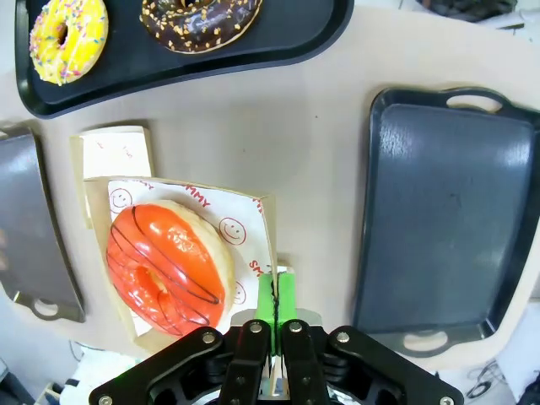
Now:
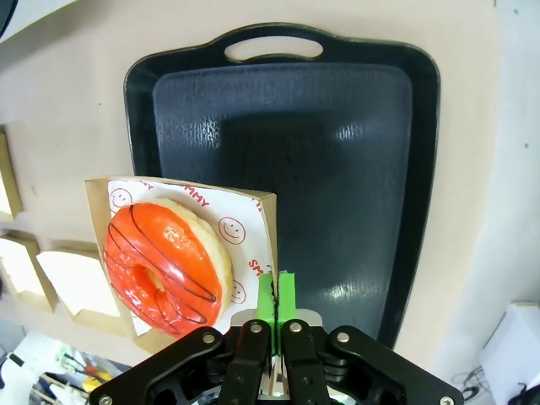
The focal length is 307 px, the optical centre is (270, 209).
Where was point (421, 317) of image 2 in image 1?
[516, 294]
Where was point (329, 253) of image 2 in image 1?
[478, 248]
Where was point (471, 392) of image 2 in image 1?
[483, 387]
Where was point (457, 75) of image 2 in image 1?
out of view
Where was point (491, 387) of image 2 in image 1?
[506, 379]
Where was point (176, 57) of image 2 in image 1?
[416, 95]
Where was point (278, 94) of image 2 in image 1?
[470, 135]
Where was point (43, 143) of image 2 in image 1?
[222, 147]
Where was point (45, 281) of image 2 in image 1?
hidden
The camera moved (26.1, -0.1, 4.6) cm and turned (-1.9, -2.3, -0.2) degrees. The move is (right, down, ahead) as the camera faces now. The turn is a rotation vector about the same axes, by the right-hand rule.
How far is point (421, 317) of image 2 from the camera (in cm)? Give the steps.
Same point in image 1: (516, 294)
Lens distortion: too large to triangulate
Estimated depth ≈ 34.9 cm
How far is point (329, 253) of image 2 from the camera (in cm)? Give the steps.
Same point in image 1: (478, 248)
Lens distortion: too large to triangulate
Estimated depth ≈ 32.3 cm
